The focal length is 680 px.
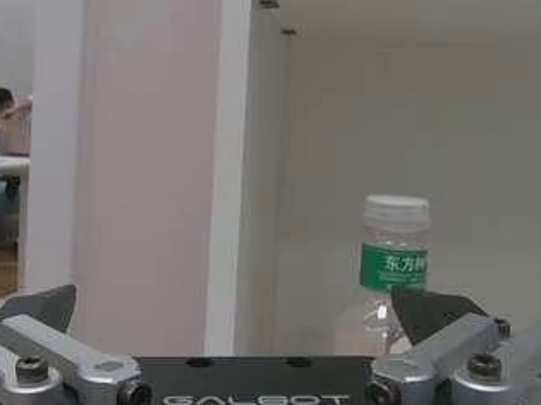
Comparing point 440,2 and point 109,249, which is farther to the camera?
point 109,249

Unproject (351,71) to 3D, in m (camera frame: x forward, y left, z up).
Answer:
(0.621, -0.072, 0.121)

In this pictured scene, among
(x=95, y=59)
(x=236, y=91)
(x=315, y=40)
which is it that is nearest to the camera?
(x=236, y=91)

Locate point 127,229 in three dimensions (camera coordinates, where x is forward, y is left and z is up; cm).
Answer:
(67.4, 14.5, -2.6)

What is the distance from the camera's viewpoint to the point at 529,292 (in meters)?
0.629

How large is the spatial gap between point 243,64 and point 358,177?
0.260 m

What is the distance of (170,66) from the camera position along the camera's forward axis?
25.56 inches

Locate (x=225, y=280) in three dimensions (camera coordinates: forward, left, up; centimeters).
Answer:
(41.3, 2.8, -4.7)

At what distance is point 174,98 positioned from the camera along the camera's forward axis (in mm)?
652

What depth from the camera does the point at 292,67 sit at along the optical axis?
24.59 inches

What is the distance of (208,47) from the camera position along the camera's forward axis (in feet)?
2.115

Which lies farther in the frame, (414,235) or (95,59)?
(95,59)

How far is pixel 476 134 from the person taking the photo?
2.026 feet

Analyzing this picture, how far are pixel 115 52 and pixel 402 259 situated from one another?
0.378 metres

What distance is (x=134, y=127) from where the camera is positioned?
2.169 ft

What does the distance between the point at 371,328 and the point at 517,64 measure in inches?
12.32

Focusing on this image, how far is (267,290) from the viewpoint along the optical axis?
59.0cm

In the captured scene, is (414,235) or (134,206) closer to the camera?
(414,235)

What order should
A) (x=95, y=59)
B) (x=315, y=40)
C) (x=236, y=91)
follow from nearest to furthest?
(x=236, y=91)
(x=315, y=40)
(x=95, y=59)

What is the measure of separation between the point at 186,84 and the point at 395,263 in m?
0.316

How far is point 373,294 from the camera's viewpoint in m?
0.427

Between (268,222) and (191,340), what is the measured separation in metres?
0.188

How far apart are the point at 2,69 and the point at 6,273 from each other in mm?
2276
